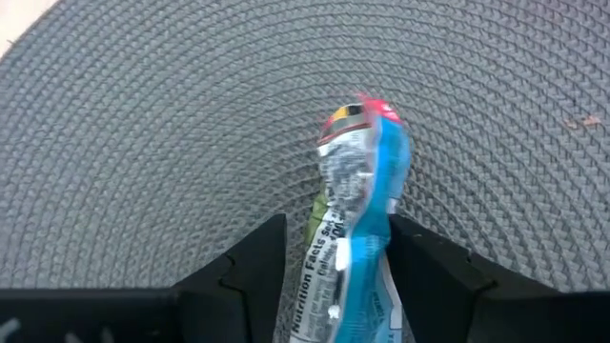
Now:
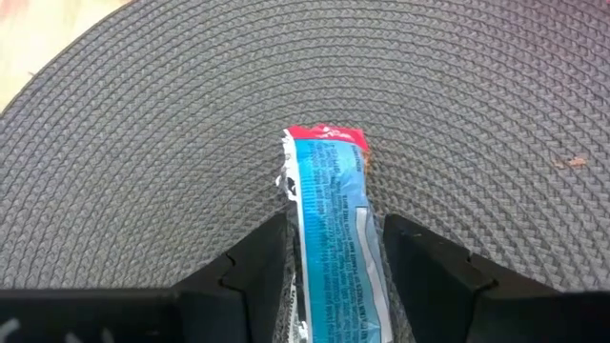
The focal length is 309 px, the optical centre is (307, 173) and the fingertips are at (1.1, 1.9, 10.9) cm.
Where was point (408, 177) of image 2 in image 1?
[410, 142]
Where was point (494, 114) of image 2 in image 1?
[502, 73]
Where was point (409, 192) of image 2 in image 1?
[411, 158]
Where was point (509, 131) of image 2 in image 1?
[518, 91]
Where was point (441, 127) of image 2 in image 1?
[445, 87]
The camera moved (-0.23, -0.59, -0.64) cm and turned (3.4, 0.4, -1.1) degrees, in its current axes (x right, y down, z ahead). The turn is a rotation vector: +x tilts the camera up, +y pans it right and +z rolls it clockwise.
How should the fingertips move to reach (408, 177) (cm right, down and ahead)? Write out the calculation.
Same point in image 1: (410, 142)
Lens distortion: small
Corrected for the turn = (410, 142) rotated by (-3.4, -0.4, 1.1) degrees = (408, 162)
Shift in y = 162 - 177 = -15 px
Pixels from centre = 162 - 173 = -11 px
Depth = (focal length × move down - pixels from centre × move ahead) / shift = (309 × (-0.59) - (-11) × (-0.64)) / (-15) = (-182.31 - 7.04) / (-15) = -189.35 / (-15) = 12.6 cm
Right of the camera = (x - centre x) × depth / focal length = (408 - 307) × 12.6 / 309 = 4.1 cm
Down from the camera = (y - centre y) × depth / focal length = (177 - 173) × 12.6 / 309 = 0.2 cm
From the fingertips = (right, down, depth) - fingertips = (4.1, 0.2, 12.6) - (1.1, 1.9, 10.9) = (3.0, -1.7, 1.7) cm
Between the fingers? no
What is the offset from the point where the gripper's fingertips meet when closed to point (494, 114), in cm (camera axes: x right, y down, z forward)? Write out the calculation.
Same point in image 1: (502, 73)
Lens distortion: small
Corrected for the turn = (502, 73) rotated by (-3.4, -0.4, 1.1) degrees = (497, 97)
Shift in y = 97 - 114 = -17 px
Pixels from centre = 97 - 173 = -76 px
Depth = (focal length × move down - pixels from centre × move ahead) / shift = (309 × (-0.59) - (-76) × (-0.64)) / (-17) = (-182.31 - 48.64) / (-17) = -230.95 / (-17) = 13.6 cm
Right of the camera = (x - centre x) × depth / focal length = (494 - 307) × 13.6 / 309 = 8.2 cm
Down from the camera = (y - centre y) × depth / focal length = (114 - 173) × 13.6 / 309 = -2.6 cm
From the fingertips = (right, down, depth) - fingertips = (8.2, -2.6, 13.6) - (1.1, 1.9, 10.9) = (7.1, -4.5, 2.7) cm
Between the fingers? no
